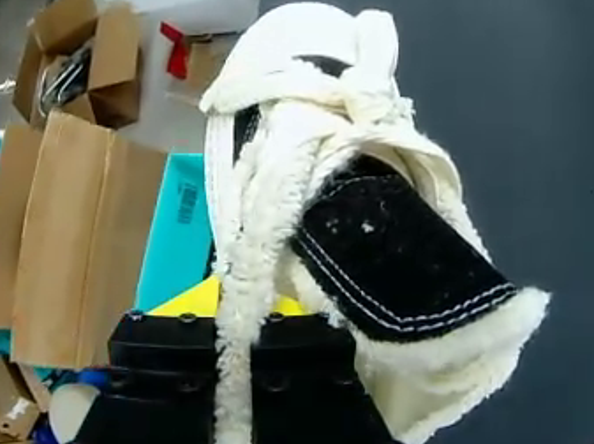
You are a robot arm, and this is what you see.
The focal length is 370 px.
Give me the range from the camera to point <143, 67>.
1.617 m
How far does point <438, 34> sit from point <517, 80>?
0.116 m
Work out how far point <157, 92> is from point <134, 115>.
0.155 m
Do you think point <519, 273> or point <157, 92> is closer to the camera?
point <519, 273>
